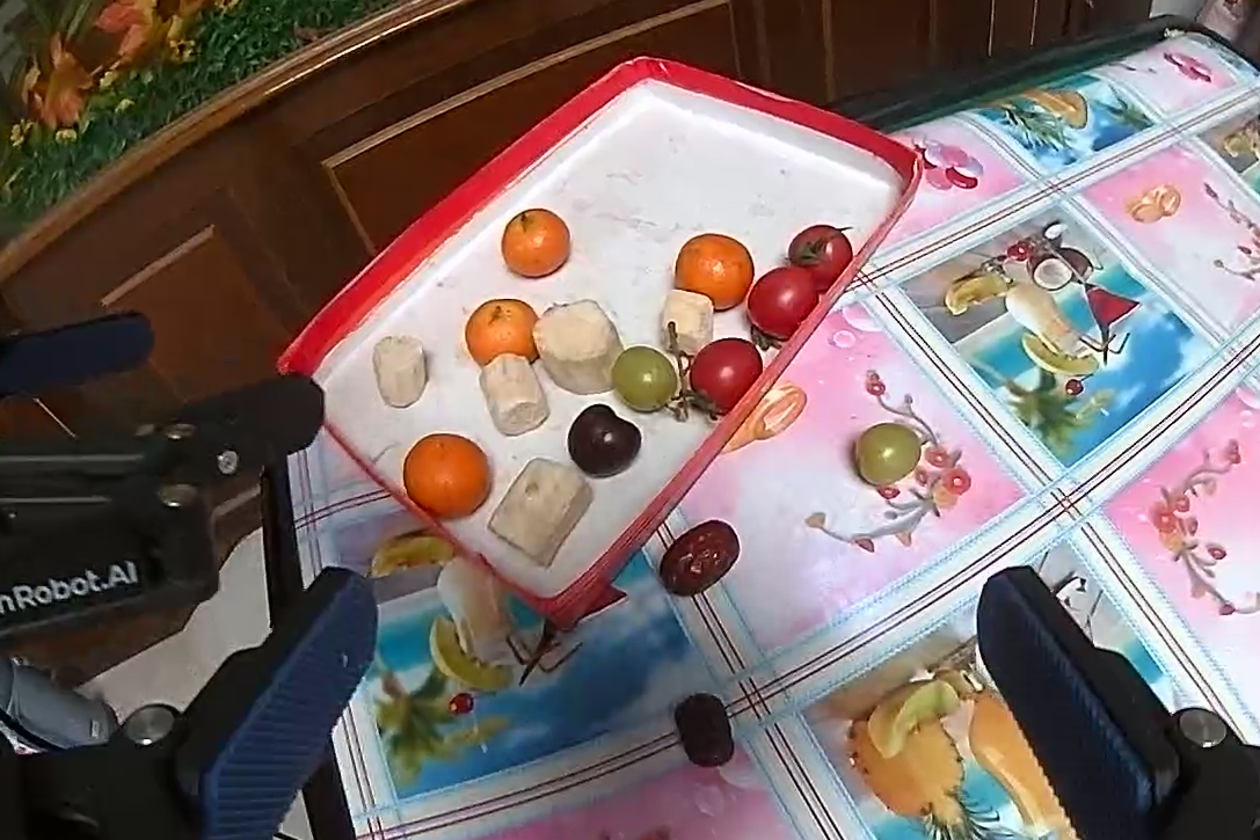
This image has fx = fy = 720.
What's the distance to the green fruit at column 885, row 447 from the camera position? 25.9cm
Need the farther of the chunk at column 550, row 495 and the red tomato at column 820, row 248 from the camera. The red tomato
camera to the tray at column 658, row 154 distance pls 40.4cm
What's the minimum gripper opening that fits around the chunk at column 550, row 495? 2.7cm
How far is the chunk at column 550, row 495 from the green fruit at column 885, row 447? 12.5cm
